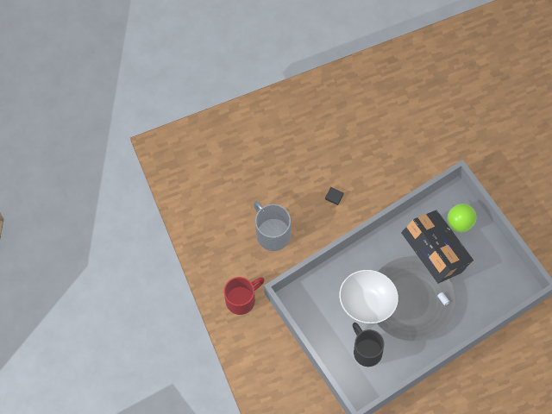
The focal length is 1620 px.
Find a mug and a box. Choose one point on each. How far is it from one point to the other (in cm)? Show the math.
Mug: at (272, 226), depth ~ 411.8 cm
Box: at (436, 246), depth ~ 399.5 cm
Offset in the image plane ~ 40.9 cm
Depth offset = 411.8 - 399.5 = 12.3 cm
Total distance = sqrt(offset in the image plane**2 + depth offset**2) = sqrt(40.9**2 + 12.3**2) = 42.7 cm
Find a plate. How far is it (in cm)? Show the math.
Pixel: (417, 301)
Edges: (416, 340), (417, 257)
Span in pixels = sqrt((417 - 416)**2 + (340 - 257)**2) = 83 px
True span ~ 21.2 cm
Depth = focal length * true span / span in pixels = 1620 * 21.2 / 83 = 413.8 cm
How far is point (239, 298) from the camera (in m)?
4.056
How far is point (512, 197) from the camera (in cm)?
413.7
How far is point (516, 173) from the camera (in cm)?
415.8
